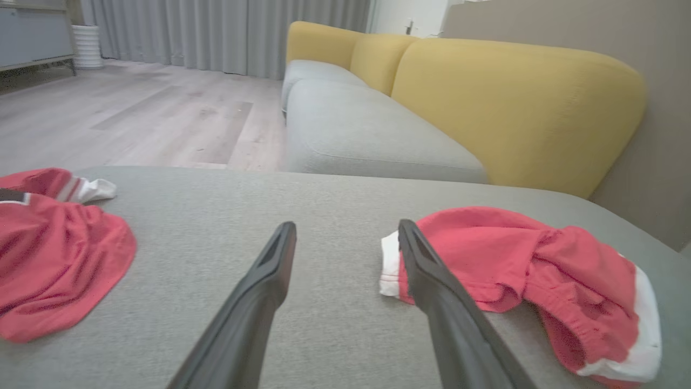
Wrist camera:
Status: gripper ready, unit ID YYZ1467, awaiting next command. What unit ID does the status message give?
The unit ID is YYZ1467.
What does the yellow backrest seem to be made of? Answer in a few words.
Padded fabric
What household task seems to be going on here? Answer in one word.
Laundry
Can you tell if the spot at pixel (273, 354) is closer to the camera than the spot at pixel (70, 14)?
yes
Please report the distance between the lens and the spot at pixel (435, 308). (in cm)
7.2 cm
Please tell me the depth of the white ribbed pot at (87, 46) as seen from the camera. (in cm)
226.8 cm
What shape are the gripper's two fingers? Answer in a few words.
Long, narrow and tapered
